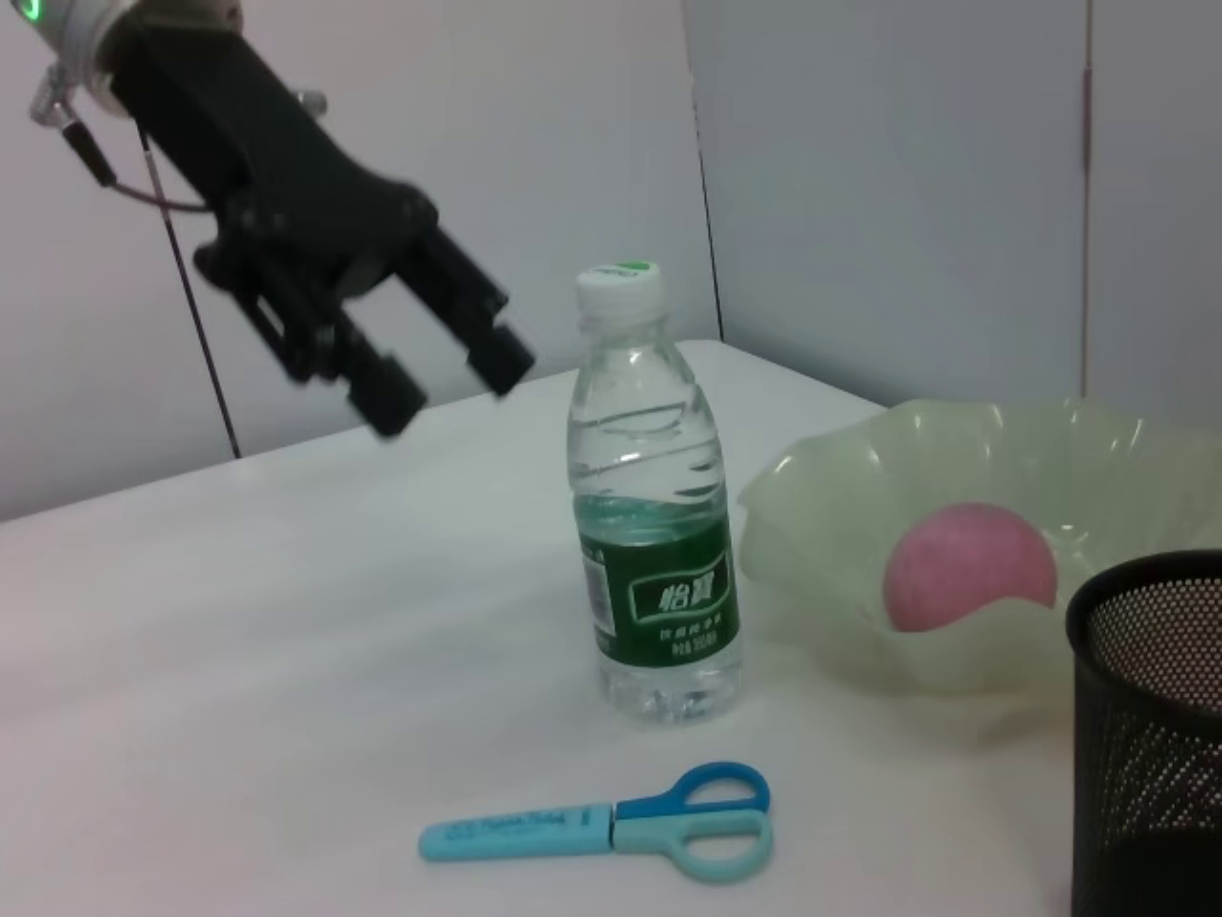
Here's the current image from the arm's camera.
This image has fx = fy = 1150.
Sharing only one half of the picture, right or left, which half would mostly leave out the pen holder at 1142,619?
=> left
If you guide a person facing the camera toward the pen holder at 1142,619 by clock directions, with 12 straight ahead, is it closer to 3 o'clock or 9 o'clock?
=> 9 o'clock
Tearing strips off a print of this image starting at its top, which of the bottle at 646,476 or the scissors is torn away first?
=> the bottle
